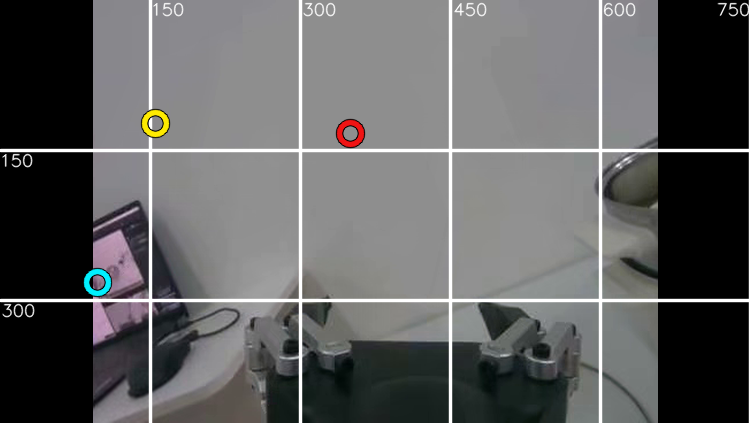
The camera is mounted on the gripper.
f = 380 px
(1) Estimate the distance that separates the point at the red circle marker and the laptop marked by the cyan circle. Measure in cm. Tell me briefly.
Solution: 60.2 cm or so.
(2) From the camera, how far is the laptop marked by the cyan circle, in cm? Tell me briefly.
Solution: Its depth is about 78.7 cm.
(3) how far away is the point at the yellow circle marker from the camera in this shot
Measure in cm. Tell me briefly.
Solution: Somewhere near 72.6 cm.
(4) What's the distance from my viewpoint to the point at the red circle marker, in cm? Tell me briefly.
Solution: Roughly 68.7 cm.
